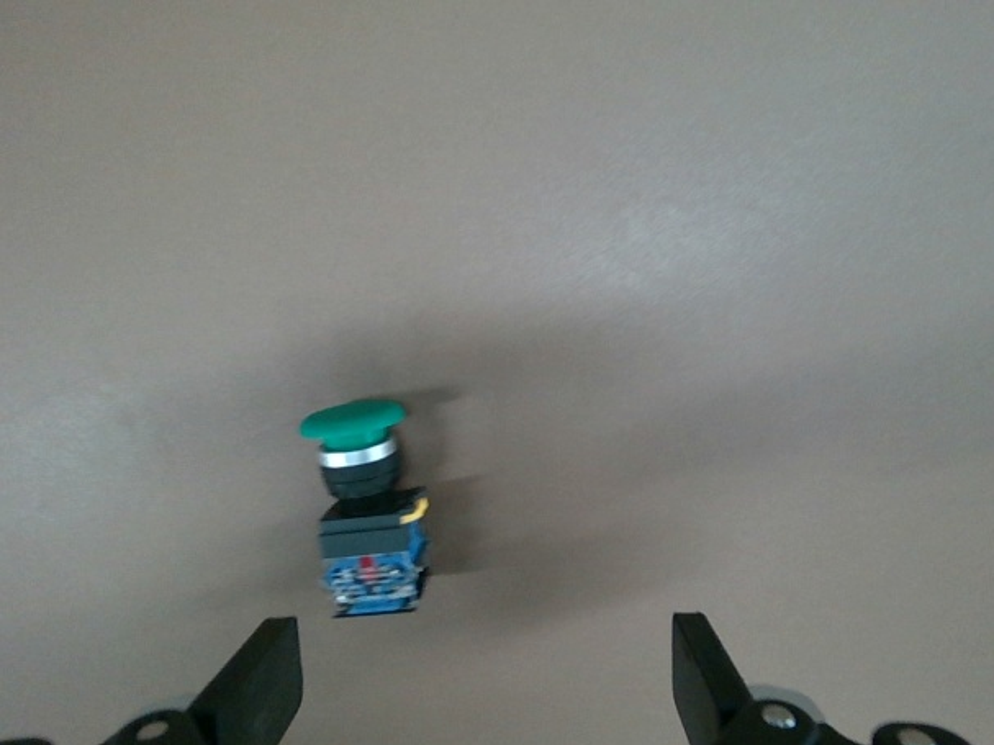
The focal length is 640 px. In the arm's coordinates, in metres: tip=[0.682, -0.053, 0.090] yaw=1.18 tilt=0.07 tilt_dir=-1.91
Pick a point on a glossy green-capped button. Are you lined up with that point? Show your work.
Glossy green-capped button: at (357, 424)
Spot straight below the gripper: (516, 511)
Offset right in the image ≈ -0.056 m
Offset up in the image ≈ 0.041 m
Image right, in the arm's axes = (cos(yaw), sin(yaw)) = (cos(1.18), sin(1.18)) = (0.381, 0.925)
Image up, in the arm's axes = (-sin(yaw), cos(yaw)) = (-0.925, 0.381)
Move = offset right × image right + offset up × image up = -0.056 × (0.381, 0.925) + 0.041 × (-0.925, 0.381) = (-0.059, -0.036) m
Target = tip + move = (0.682, -0.053) + (-0.059, -0.036) = (0.623, -0.089) m
Distance to move = √((-0.059)² + (-0.036)²) = 0.069 m
Lined up (within 0.02 m)? 0.069 ≥ 0.02, so no
